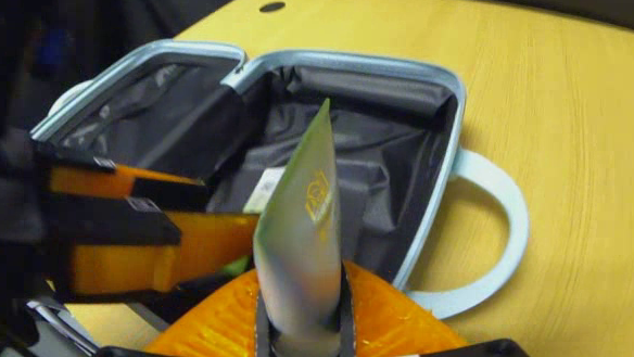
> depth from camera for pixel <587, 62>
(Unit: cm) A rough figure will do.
Somewhere near 38 centimeters.
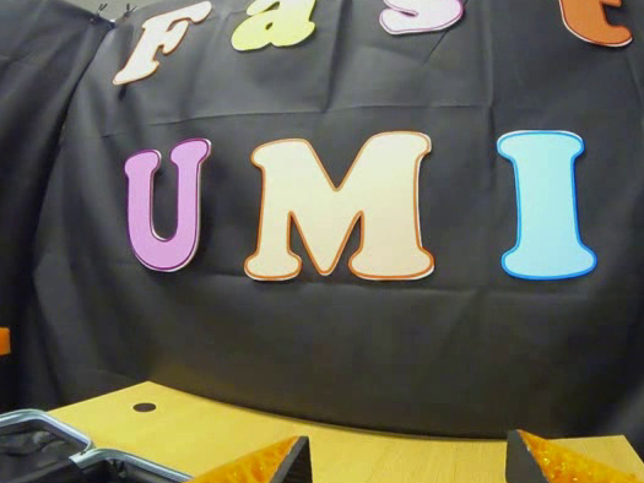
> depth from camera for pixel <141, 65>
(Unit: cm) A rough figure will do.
Somewhere near 96 centimeters.
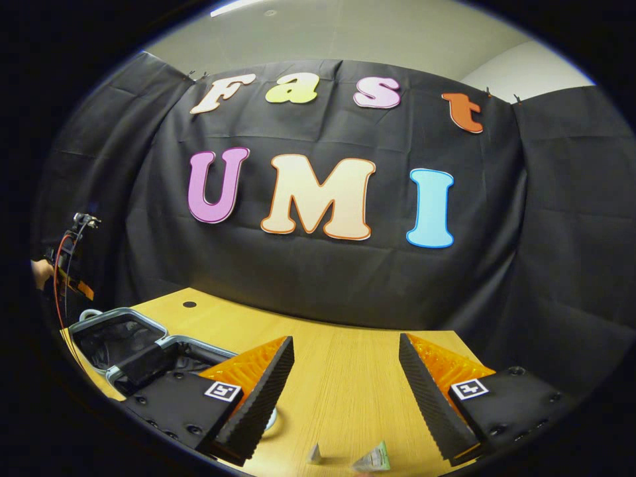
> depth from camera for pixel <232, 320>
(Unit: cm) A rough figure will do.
Somewhere near 61 centimeters.
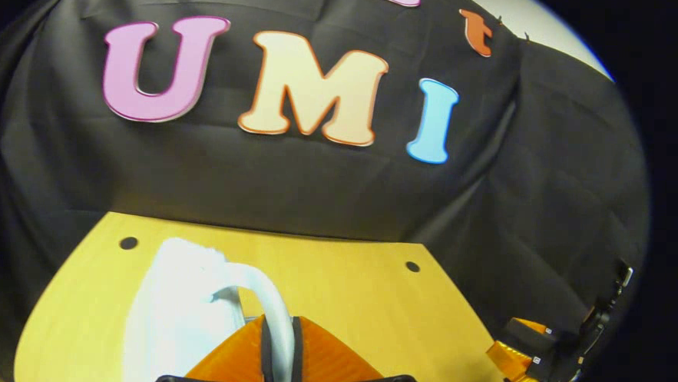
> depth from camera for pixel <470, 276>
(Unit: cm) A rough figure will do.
Somewhere near 80 centimeters.
